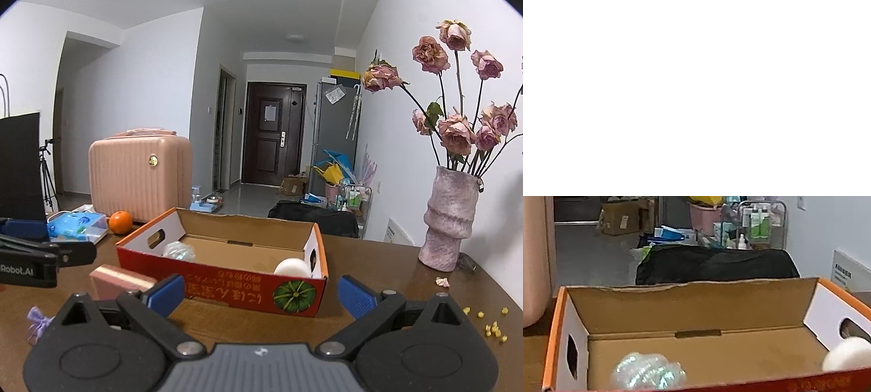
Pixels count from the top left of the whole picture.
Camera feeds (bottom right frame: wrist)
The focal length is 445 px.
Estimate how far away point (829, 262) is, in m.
1.626
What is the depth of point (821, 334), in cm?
51.6
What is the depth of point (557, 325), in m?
0.398
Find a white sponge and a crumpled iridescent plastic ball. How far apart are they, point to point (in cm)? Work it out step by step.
White sponge: pixel (853, 355), depth ≈ 37.1 cm
Crumpled iridescent plastic ball: pixel (649, 371), depth ≈ 36.4 cm
Difference in the image plane ≈ 18.4 cm
Depth difference = 37.1 - 36.4 = 0.7 cm
Distance = sqrt(difference in the image plane^2 + depth difference^2) = sqrt(18.4^2 + 0.7^2) = 18.4 cm
